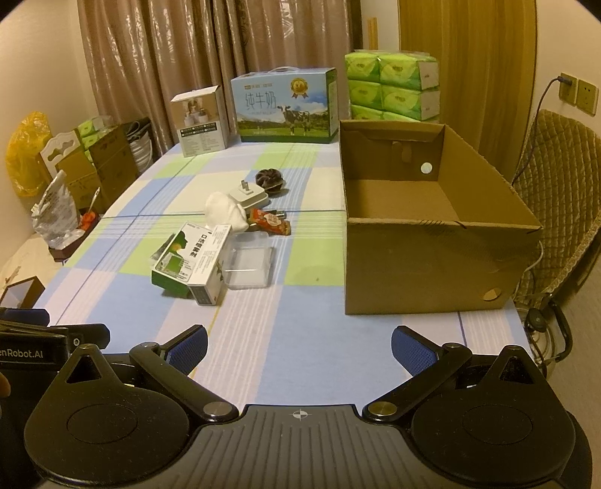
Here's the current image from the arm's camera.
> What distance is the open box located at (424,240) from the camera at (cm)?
That's 23.2 centimeters.
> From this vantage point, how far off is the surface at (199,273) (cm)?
About 33.2 centimeters from the camera.
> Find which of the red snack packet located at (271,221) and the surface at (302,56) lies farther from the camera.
The surface at (302,56), by depth.
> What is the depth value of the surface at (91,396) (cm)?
Depth: 5.0 centimeters.
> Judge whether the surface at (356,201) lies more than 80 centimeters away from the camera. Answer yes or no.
no
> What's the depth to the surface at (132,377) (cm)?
Somewhere near 7.4 centimeters.
